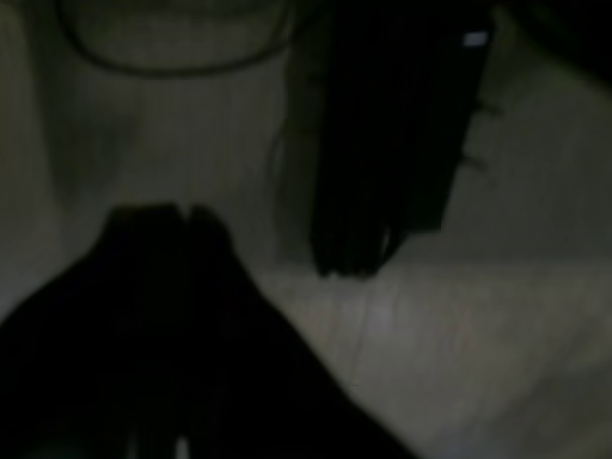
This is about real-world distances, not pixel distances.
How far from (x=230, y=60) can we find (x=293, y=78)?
62mm

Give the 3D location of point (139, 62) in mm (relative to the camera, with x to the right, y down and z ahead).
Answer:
(-155, -155, 599)

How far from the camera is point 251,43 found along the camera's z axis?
1.987 feet

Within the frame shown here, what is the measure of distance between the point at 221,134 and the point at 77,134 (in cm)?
14.4

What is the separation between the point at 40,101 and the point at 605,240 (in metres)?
0.60

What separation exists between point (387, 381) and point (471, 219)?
25.1 centimetres

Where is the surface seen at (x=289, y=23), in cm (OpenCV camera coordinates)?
(-1.9, -18.1, 60.2)

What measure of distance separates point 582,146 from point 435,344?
27.4 centimetres

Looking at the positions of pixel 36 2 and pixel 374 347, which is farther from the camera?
pixel 374 347

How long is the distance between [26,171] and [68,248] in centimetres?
10.4

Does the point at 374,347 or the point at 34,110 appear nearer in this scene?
the point at 34,110

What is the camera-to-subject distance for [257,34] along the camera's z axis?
60.3 centimetres

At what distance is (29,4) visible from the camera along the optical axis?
1.823 feet

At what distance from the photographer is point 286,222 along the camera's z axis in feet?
2.35

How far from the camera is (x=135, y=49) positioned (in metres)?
0.59

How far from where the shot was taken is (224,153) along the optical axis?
0.66m

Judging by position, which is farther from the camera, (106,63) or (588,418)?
(588,418)

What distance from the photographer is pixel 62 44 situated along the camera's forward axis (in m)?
0.58

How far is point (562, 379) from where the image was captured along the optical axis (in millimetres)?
896

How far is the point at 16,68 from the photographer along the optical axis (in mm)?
583

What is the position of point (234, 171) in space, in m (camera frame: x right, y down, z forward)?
(-0.075, -0.059, 0.672)
